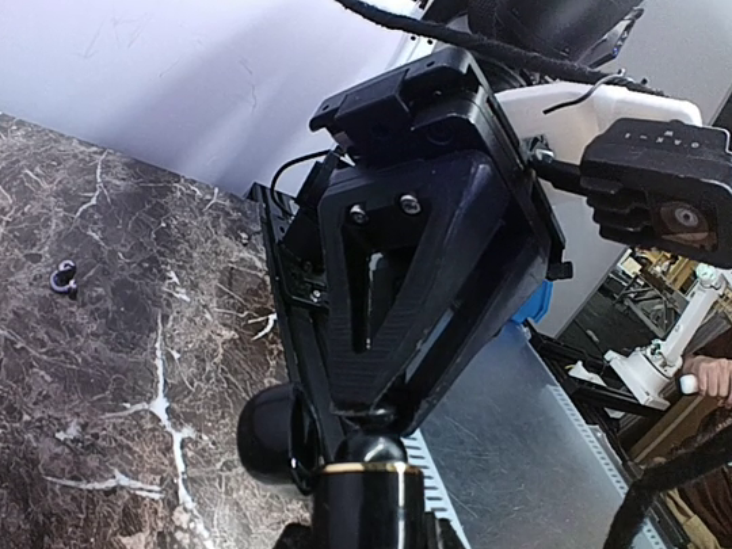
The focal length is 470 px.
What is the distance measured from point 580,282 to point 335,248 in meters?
1.41

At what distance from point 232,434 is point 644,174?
296 millimetres

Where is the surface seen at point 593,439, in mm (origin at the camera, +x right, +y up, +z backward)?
(344, -245, -614)

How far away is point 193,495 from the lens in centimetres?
24.7

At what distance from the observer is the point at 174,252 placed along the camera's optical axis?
17.69 inches

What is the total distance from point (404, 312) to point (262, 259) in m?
0.43

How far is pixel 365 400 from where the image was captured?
120mm

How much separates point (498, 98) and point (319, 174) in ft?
1.18

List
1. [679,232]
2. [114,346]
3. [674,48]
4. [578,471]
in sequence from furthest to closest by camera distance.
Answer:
1. [674,48]
2. [578,471]
3. [114,346]
4. [679,232]

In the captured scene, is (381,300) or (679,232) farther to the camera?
(381,300)

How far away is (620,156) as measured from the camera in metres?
0.11

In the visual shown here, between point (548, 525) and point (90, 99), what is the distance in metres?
0.80

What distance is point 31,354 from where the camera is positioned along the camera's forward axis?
0.25m

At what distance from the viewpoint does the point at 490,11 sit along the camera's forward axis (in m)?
0.17

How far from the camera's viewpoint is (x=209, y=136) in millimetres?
663

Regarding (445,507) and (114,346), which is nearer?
(114,346)

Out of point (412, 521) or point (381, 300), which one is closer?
point (412, 521)

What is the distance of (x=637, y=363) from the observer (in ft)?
2.85

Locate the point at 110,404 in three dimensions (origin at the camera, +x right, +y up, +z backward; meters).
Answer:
(-0.168, -0.084, -0.265)

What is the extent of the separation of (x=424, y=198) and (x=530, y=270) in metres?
0.04

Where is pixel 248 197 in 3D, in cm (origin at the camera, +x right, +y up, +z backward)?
(-18.9, 12.6, -73.2)

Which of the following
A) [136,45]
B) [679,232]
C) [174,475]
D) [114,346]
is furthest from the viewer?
[136,45]

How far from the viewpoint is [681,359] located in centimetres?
84.4
